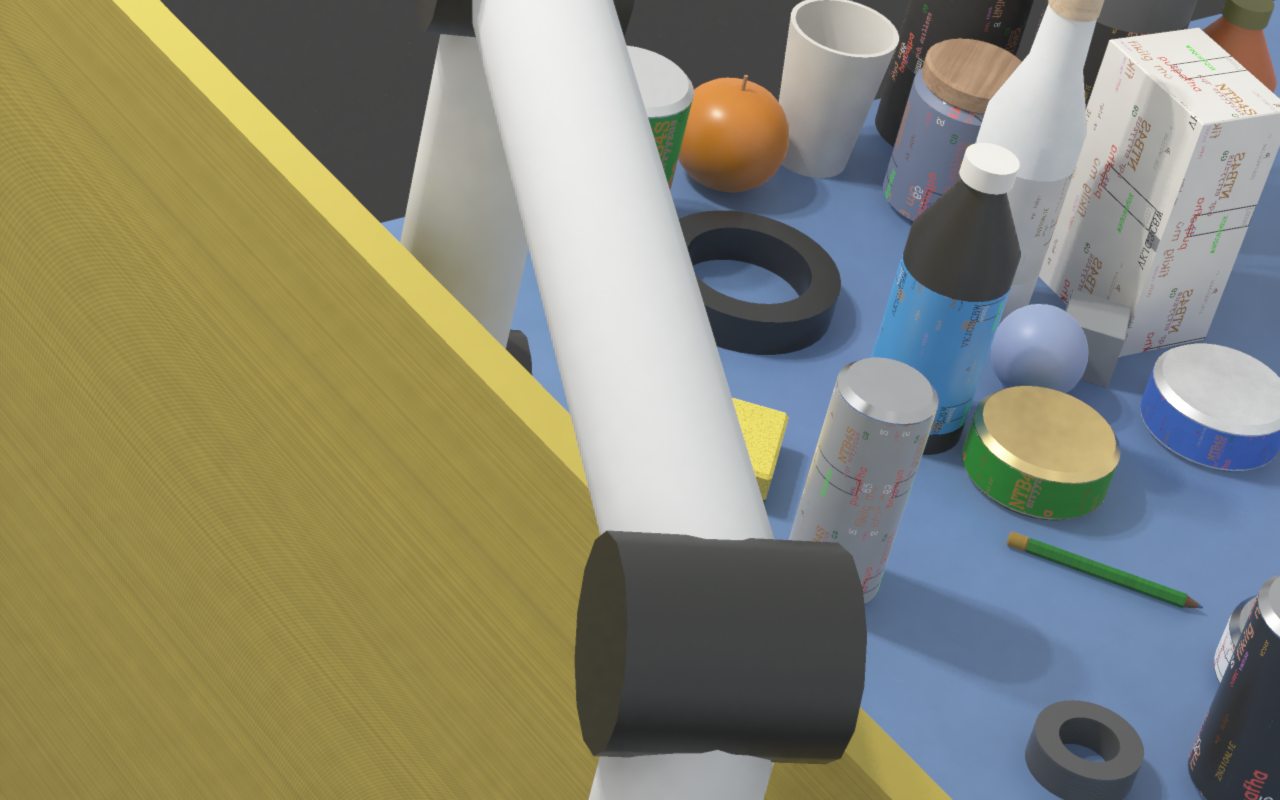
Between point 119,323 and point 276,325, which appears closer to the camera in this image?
point 276,325

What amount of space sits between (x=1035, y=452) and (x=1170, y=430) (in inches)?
4.63

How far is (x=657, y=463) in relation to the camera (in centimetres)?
100.9

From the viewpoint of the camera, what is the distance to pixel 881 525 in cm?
158.8

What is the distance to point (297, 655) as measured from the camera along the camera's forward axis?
54.43 inches

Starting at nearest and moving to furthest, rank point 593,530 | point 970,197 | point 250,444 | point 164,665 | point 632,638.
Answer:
point 632,638 → point 593,530 → point 250,444 → point 164,665 → point 970,197

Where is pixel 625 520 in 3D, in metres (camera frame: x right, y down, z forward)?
(-0.005, 0.039, 1.004)

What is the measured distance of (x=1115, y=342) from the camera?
5.963ft

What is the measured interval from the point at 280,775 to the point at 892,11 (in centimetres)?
225.0

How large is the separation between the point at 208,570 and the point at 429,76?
184.6 cm

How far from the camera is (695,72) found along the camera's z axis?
3.344 m

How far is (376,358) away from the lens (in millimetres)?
1265

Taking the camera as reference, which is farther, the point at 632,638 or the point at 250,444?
the point at 250,444

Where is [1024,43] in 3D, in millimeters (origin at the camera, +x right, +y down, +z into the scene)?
(442, -410, 3541)

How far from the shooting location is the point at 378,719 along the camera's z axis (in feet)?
4.389

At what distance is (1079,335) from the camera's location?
5.857 ft

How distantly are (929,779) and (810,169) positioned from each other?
921 mm
